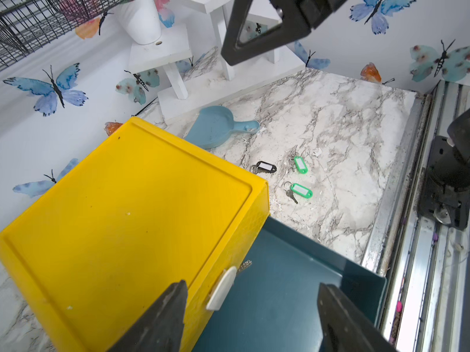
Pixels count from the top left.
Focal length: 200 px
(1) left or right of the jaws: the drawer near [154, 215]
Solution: Left.
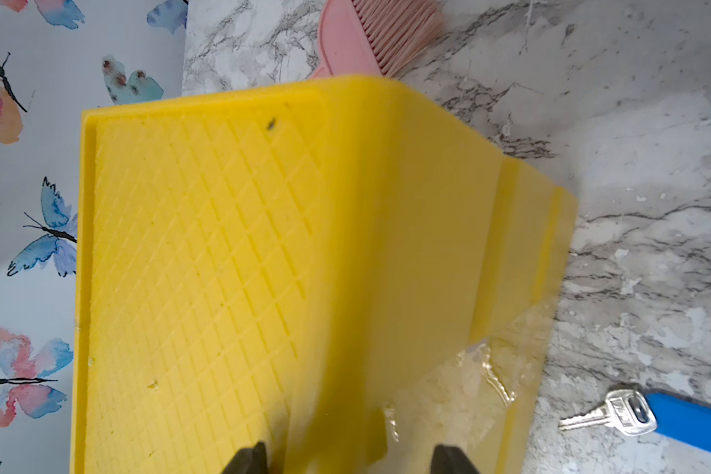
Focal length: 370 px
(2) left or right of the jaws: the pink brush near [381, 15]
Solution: Right.
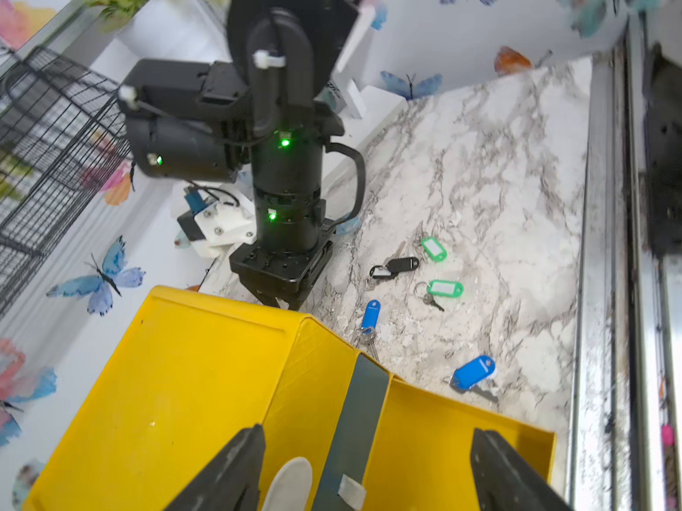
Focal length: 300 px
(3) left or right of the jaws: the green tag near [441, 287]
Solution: Right.
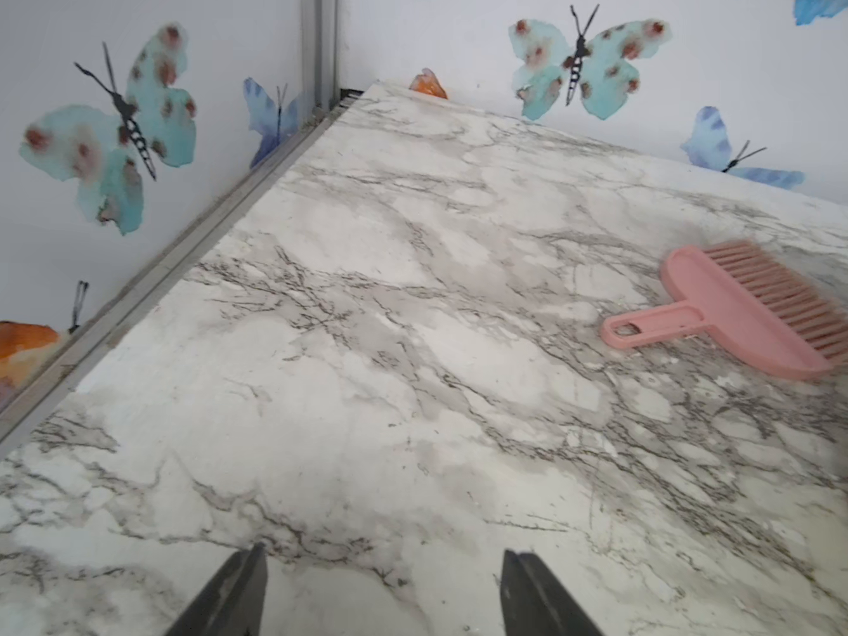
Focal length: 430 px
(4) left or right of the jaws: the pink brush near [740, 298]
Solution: Right.
